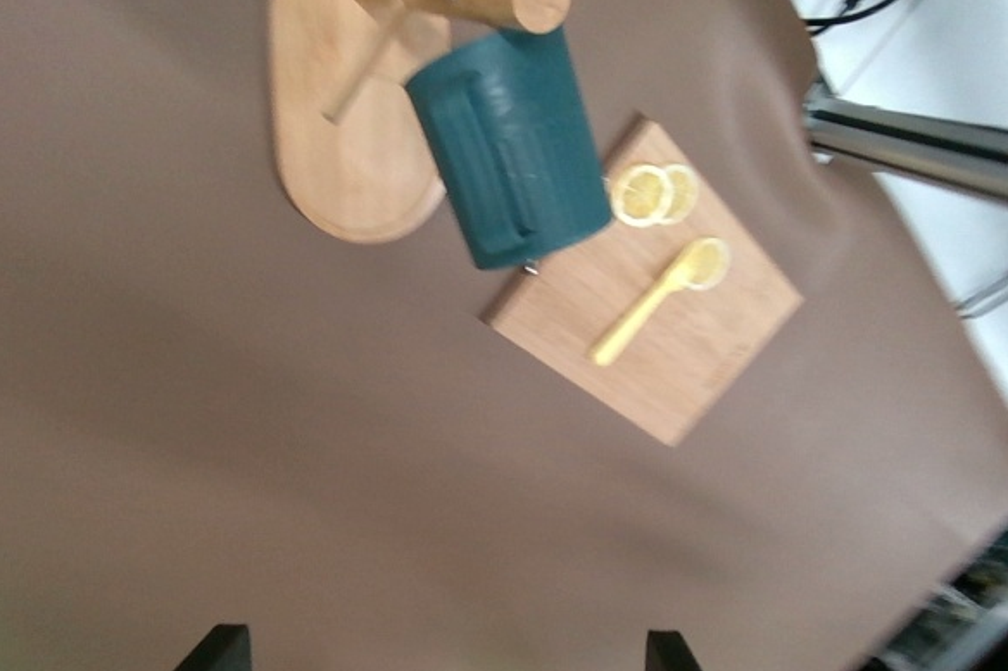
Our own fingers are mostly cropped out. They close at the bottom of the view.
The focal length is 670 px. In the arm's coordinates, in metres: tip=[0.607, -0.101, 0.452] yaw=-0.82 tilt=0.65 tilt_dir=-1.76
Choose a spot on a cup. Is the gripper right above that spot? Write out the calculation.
Cup: at (510, 149)
Where the gripper would land: (233, 194)
Gap right in the image ≈ 0.103 m
Gap up in the image ≈ 0.075 m
Image right, in the arm's axes = (cos(yaw), sin(yaw)) = (cos(-0.82), sin(-0.82)) = (0.682, -0.731)
Image up, in the arm's axes = (-sin(yaw), cos(yaw)) = (0.731, 0.682)
Move = gap right * image right + gap up * image up = 0.103 * (0.682, -0.731) + 0.075 * (0.731, 0.682) = (0.125, -0.024) m
Target = tip + move = (0.607, -0.101) + (0.125, -0.024) = (0.732, -0.125) m
Length of the move = sqrt(0.125^2 + (-0.024)^2) = 0.127 m
Lined up (within 0.02 m)? 0.127 >= 0.02, so no
